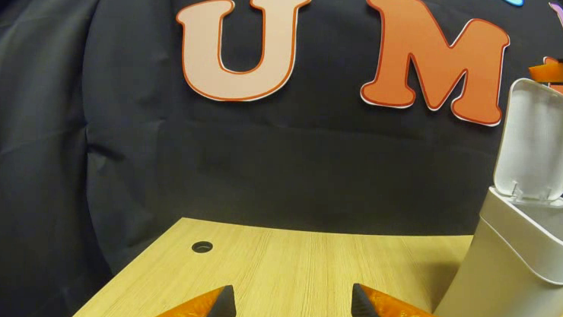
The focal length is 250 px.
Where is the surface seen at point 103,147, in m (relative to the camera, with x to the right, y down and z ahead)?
(-0.463, -0.050, 0.513)

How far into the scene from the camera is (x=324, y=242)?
0.60m

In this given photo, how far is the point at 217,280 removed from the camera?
16.99 inches

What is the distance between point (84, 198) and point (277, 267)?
0.54 meters

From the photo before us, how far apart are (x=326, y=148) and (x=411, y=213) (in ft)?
1.03

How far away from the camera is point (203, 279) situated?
429mm

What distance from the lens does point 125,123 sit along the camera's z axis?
1.680ft

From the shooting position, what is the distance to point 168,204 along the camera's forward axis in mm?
611

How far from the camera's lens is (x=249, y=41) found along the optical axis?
0.47m

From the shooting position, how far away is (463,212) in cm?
54.5

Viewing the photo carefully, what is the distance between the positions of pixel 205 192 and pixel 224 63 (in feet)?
1.18

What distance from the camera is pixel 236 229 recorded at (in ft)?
2.06

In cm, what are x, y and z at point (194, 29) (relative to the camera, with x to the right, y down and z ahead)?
(-19.8, -34.2, 46.2)

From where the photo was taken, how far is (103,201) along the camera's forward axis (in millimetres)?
515

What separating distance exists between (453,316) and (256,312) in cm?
34.9

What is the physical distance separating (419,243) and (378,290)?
0.815 feet

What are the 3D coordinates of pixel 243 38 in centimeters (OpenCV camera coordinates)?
(-8.2, -29.9, 46.7)

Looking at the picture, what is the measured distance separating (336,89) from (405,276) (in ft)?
1.66
